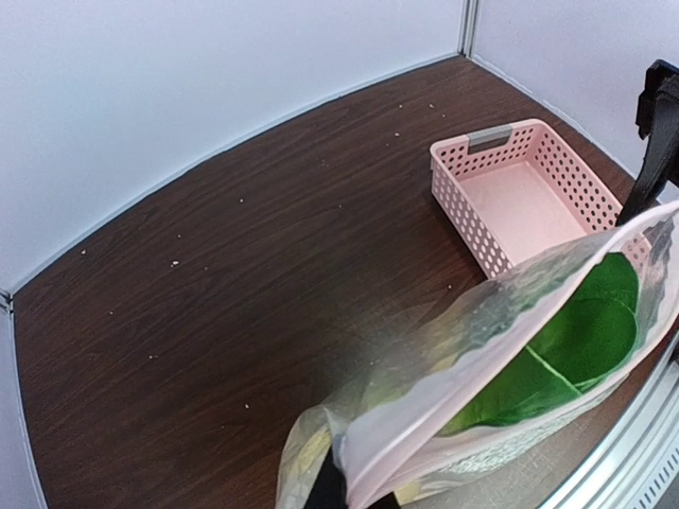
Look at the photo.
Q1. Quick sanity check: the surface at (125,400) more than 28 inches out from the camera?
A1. no

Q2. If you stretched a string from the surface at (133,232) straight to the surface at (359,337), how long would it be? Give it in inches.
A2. roughly 16.1 inches

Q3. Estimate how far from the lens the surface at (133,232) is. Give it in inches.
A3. roughly 20.3 inches

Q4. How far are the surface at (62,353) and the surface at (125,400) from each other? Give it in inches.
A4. roughly 6.3 inches

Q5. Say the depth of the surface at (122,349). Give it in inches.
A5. roughly 16.3 inches

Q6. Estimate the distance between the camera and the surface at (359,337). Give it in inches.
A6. roughly 16.0 inches

